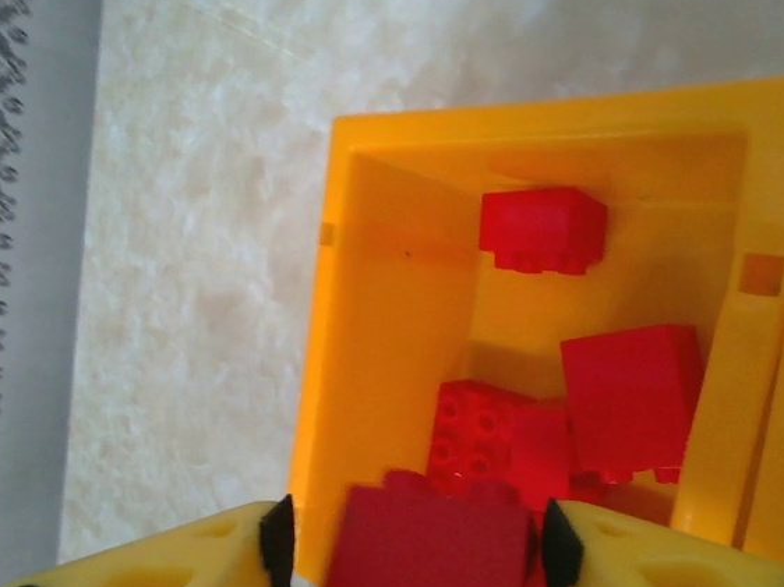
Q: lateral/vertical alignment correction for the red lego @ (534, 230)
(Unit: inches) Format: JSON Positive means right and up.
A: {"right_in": 1.5, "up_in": 0.9}
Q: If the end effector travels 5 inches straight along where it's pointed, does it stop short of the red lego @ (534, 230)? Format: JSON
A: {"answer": false}
